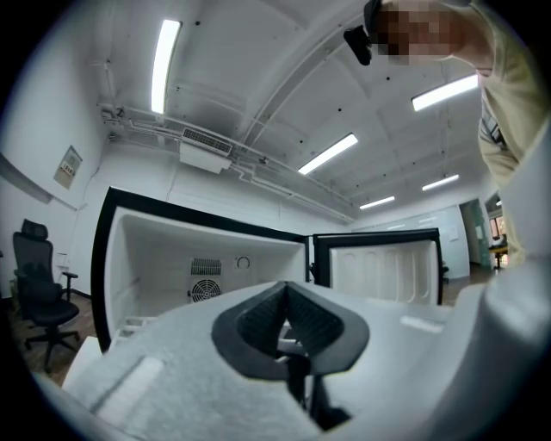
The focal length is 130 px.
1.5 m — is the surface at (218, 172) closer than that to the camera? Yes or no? no
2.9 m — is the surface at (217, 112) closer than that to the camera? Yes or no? yes
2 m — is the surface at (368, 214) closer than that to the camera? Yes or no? no
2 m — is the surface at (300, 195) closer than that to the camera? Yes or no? no
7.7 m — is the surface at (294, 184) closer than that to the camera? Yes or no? yes
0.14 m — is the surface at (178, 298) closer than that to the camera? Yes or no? no
